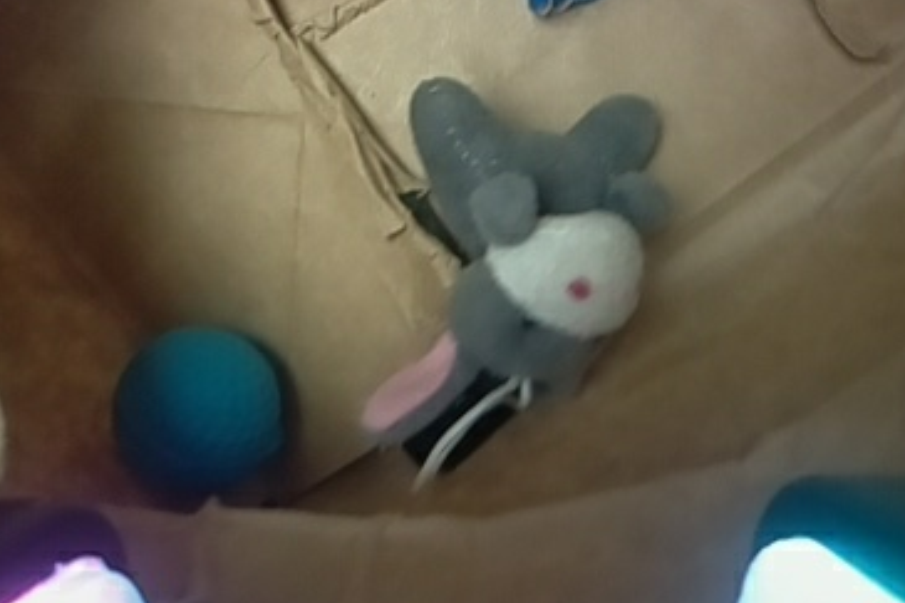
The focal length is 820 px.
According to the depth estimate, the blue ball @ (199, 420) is 7.4 inches from the camera.
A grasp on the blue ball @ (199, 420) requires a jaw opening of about 1.5 inches.
